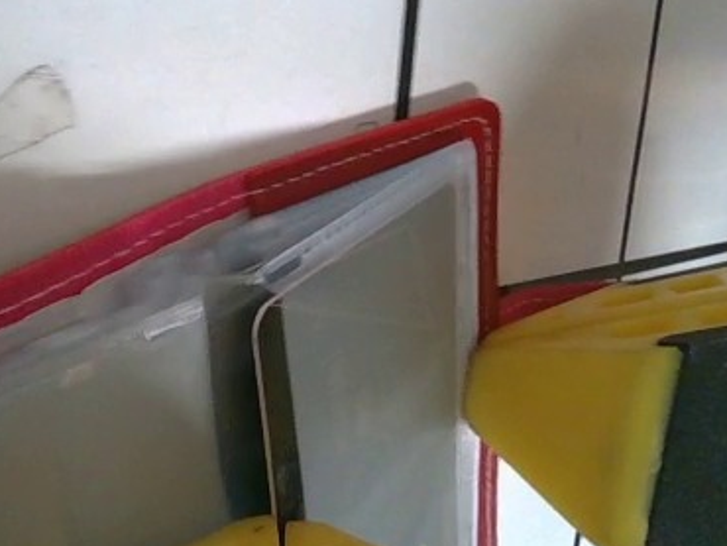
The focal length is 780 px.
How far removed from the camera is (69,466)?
7.0cm

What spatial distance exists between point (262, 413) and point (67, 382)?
0.081ft

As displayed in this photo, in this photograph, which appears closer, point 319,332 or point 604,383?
point 319,332

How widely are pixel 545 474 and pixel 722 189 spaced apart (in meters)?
0.17

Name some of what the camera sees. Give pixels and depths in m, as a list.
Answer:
- thin dark credit card (279, 413): 0.089 m

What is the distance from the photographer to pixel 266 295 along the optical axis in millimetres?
84

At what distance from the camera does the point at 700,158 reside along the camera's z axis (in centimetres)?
24.1

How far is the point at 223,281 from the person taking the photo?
0.269 ft

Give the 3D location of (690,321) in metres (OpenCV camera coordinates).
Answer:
(0.050, 0.007, 0.126)

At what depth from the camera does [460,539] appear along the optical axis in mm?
146

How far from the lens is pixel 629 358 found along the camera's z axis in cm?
11.7

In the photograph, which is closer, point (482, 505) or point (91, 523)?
point (91, 523)

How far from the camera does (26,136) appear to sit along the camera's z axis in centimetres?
7.6

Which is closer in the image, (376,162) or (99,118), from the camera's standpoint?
(99,118)

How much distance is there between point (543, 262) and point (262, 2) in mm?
96

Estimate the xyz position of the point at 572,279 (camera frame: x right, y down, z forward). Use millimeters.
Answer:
(48, 2, 187)

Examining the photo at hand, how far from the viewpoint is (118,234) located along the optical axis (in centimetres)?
8.4

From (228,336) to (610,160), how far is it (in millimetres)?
134
